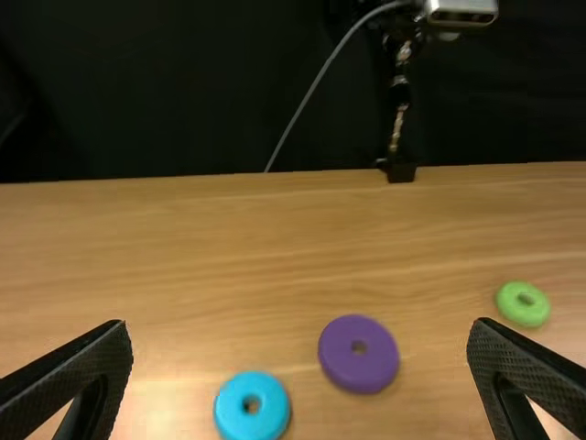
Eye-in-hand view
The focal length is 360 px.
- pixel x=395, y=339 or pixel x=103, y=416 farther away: pixel x=395, y=339
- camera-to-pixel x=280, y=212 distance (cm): 52.6
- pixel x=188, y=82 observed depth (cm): 61.3
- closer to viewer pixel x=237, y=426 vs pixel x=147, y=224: pixel x=237, y=426
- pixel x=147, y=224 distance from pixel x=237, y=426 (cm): 30.9
